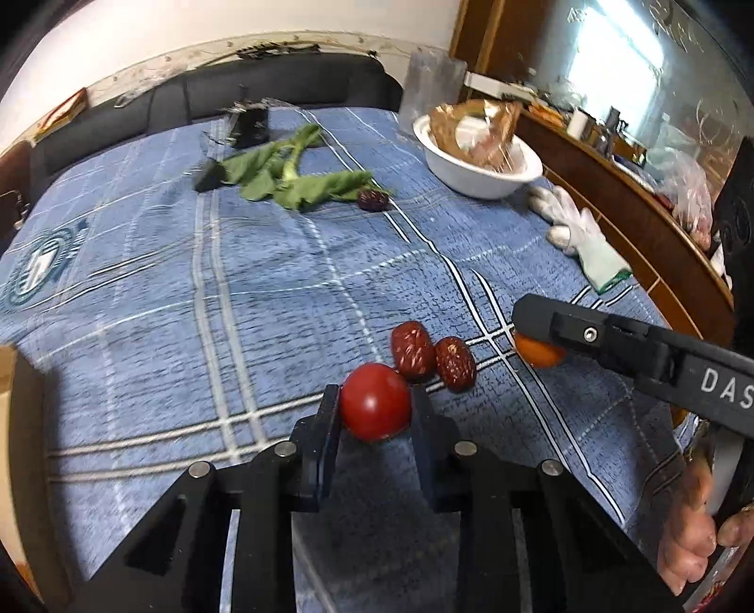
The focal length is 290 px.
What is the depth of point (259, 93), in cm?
79.3
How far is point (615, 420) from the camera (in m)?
0.14
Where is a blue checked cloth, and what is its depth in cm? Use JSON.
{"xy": [182, 322], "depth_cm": 13.8}
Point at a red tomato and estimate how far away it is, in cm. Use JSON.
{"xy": [375, 399], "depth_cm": 10.8}
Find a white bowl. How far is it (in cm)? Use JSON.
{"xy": [475, 181], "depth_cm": 25.2}
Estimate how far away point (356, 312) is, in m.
0.17
